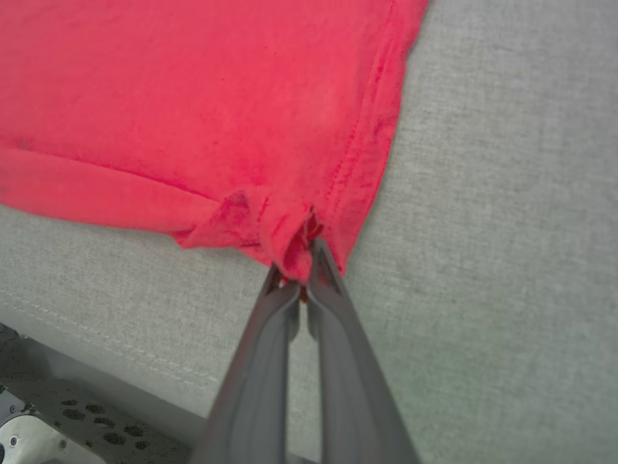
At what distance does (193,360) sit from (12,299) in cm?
11.9

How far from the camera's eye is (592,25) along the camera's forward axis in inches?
5.49

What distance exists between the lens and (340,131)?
13.4 cm

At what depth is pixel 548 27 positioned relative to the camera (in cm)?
14.1

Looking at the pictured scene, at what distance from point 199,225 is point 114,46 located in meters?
0.112

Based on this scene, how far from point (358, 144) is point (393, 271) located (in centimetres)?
5.4

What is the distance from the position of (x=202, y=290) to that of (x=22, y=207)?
0.117m

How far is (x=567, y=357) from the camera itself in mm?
115

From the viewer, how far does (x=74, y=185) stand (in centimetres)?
14.6

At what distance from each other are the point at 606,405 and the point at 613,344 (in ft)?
0.072

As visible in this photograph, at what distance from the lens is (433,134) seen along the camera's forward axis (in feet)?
0.437

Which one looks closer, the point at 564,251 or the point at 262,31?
the point at 564,251

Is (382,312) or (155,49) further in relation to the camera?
(155,49)

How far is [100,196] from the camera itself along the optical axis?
14.3 centimetres

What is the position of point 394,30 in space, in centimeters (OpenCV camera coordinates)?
(3.8, -9.0, 13.9)

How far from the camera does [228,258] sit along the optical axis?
5.70 inches

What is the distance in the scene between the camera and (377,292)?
0.415ft

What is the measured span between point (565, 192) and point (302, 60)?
0.400 ft

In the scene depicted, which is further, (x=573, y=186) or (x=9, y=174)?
(x=9, y=174)

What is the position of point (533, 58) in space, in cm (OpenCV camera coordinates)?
(9.9, -7.6, 13.7)

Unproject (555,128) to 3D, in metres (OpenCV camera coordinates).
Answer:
(0.101, -0.042, 0.128)
